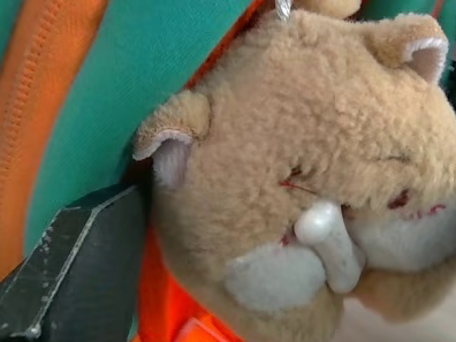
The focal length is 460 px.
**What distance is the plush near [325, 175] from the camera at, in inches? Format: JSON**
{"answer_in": 3.4}

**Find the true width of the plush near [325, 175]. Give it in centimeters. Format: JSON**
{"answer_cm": 7.5}

